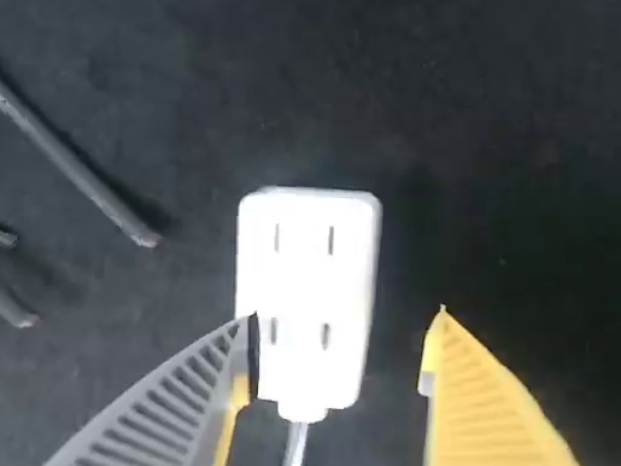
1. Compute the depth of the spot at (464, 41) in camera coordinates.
0.123 m
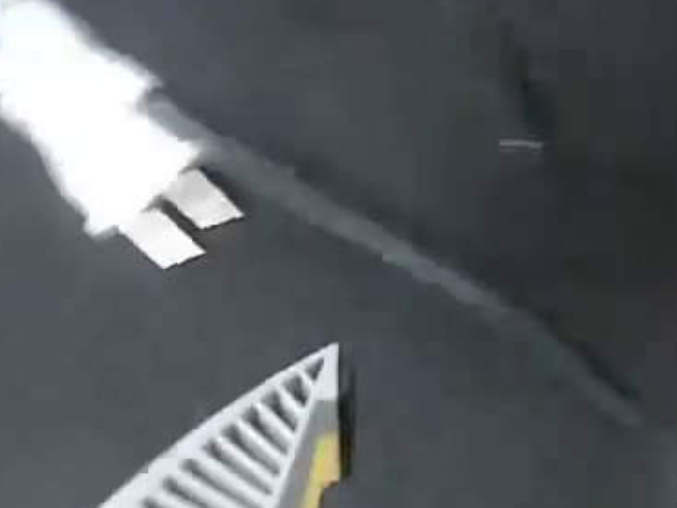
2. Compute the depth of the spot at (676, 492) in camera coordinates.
0.168 m
